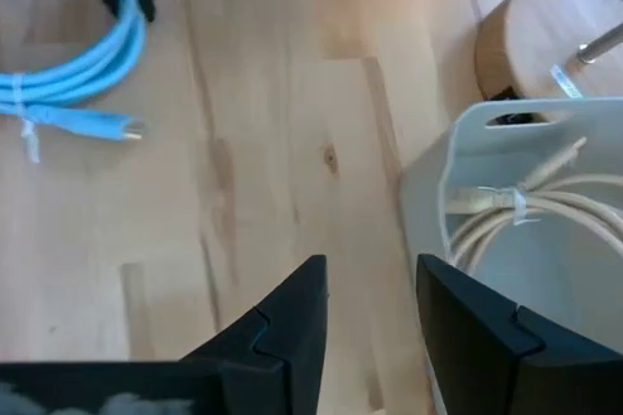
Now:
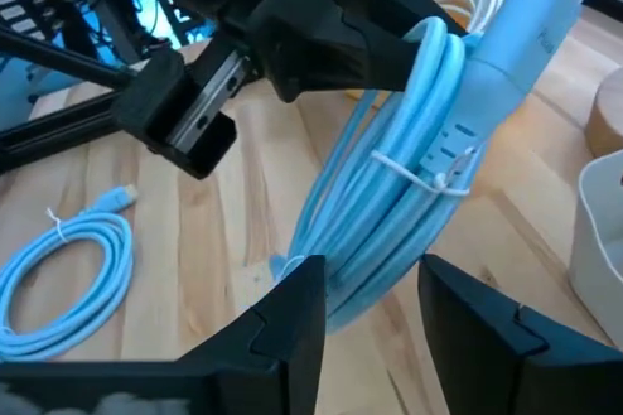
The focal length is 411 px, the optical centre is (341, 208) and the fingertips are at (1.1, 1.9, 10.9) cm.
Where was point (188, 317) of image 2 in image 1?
out of view
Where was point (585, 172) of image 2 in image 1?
[467, 113]
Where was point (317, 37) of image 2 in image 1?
out of view
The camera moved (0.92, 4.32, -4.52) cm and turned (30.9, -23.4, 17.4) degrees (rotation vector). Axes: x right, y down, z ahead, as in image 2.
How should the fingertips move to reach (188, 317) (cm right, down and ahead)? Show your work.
In image 1: out of view, so can't triangulate
Depth by eye ≈ 30.0 cm
Right of the camera = (x - centre x) × depth / focal length = (188 - 341) × 30.0 / 411 = -11.2 cm
Down from the camera = (y - centre y) × depth / focal length = (317 - 208) × 30.0 / 411 = 8.0 cm
From the fingertips = (right, down, depth) - fingertips = (-11.2, 8.0, 30.0) - (1.1, 1.9, 10.9) = (-12.3, 6.1, 19.1) cm
Would the fingertips close on that exact spot? no
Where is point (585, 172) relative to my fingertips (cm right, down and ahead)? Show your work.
In image 1: (467, 113)
Lens distortion: small
With the camera's turn undone = (467, 113) rotated by (-30.9, 23.4, -17.4) degrees = (682, 271)
Disparity in y = 271 - 172 = 99 px
Pixels from centre = 271 - 208 = 63 px
Depth = (focal length × move down - pixels from centre × move ahead) / disparity = (411 × 4.32 - 63 × (-4.52)) / 99 = (1775.52 - (-284.76)) / 99 = 2060.28 / 99 = 20.8 cm
Right of the camera ≈ 12.5 cm
Down from the camera ≈ -1.8 cm
From the fingertips = (right, down, depth) - fingertips = (12.5, -1.8, 20.8) - (1.1, 1.9, 10.9) = (11.4, -3.7, 9.9) cm
Would the fingertips close on that exact spot? no
